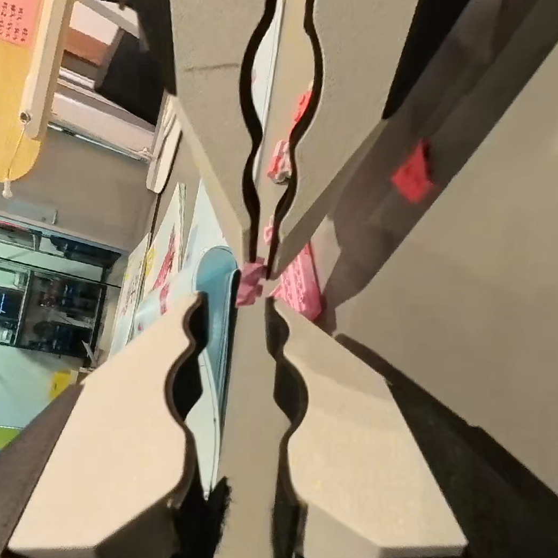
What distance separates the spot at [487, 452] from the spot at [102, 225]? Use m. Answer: Estimated: 4.579 m.
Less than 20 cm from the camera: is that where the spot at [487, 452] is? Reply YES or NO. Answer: YES
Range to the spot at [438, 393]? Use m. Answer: Close to 0.123 m.
